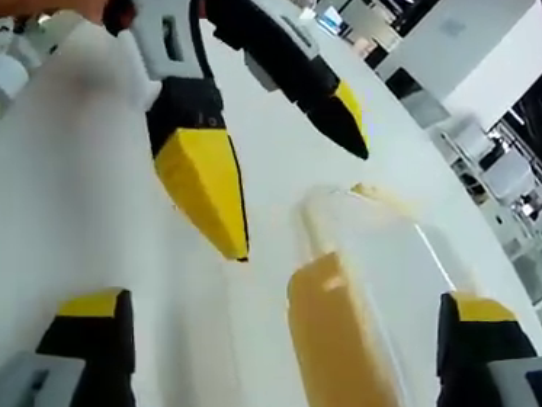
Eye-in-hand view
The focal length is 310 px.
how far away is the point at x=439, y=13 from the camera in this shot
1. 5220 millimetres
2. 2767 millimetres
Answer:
2
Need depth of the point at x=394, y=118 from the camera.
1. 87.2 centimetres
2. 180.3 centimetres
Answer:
1
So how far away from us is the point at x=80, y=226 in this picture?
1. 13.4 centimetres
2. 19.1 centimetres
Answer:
1
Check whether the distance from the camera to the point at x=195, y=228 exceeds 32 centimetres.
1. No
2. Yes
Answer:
1
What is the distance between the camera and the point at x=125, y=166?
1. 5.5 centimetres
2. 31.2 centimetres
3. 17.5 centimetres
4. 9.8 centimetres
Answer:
3
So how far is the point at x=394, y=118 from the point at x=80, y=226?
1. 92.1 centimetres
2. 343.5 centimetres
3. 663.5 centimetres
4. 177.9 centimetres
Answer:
1
